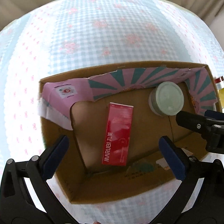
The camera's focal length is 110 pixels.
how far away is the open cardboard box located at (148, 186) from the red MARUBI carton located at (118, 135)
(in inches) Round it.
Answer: 3
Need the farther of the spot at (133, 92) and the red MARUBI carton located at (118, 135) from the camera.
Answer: spot at (133, 92)
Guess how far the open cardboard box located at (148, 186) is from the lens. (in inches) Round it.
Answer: 4
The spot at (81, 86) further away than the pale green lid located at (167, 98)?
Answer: Nope
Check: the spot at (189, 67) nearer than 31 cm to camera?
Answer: Yep
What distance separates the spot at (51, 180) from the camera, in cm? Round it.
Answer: 17
